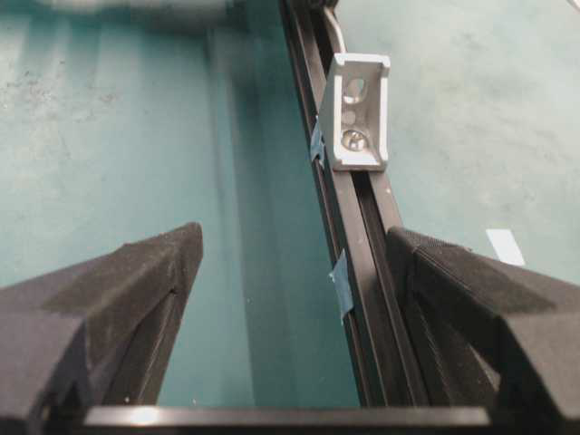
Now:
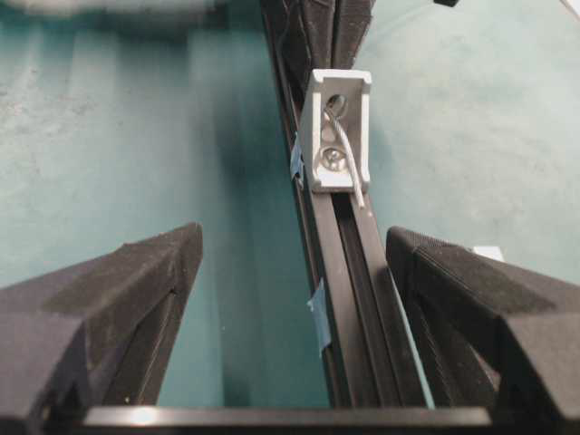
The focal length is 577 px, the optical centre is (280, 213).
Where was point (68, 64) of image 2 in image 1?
[95, 56]
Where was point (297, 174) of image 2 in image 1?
[317, 156]
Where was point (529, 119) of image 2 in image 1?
[539, 111]
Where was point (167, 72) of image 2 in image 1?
[189, 64]
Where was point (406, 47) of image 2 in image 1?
[418, 43]
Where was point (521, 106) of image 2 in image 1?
[531, 99]
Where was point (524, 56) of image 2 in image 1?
[533, 52]
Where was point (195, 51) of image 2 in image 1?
[216, 44]
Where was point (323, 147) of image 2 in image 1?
[343, 128]
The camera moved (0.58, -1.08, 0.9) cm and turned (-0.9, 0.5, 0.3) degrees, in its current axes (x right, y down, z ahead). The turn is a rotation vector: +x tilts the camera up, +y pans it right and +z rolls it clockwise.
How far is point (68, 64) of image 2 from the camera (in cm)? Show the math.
Match in image 1: (95, 56)
Lens distortion: small
With the camera's turn undone = (95, 56) rotated by (0.9, -0.5, -0.3) degrees = (88, 47)
Disparity in x = 88 - 68 = 20 px
Pixels from centre = 88 - 280 = -192 px
Depth = (focal length · move right - pixels from centre · move ahead) / disparity = (577 · 0.58 - (-192) · 0.9) / 20 = (334.66 - (-172.8)) / 20 = 507.46 / 20 = 25.4 cm
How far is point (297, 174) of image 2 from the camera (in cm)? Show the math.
Match in image 1: (317, 156)
Lens distortion: small
With the camera's turn undone = (317, 156) rotated by (0.9, -0.5, -0.3) degrees = (312, 147)
Disparity in y = 147 - 174 = -27 px
Pixels from centre = 147 - 213 = -66 px
Depth = (focal length · move down - pixels from centre · move ahead) / disparity = (577 · (-1.08) - (-66) · 0.9) / (-27) = (-623.16 - (-59.4)) / (-27) = -563.76 / (-27) = 20.9 cm
